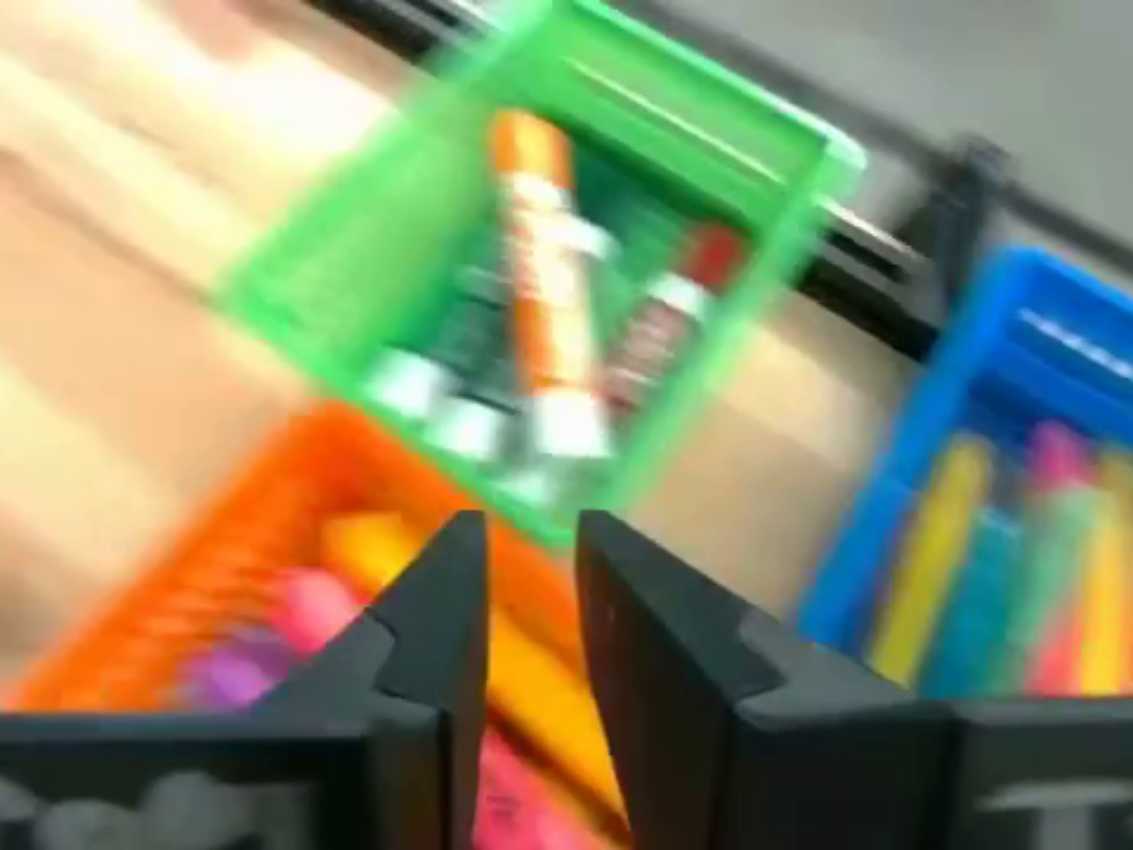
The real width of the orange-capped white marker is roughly 2.1 cm.
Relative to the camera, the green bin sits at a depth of 24.2 cm.
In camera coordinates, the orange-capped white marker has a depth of 23.8 cm.
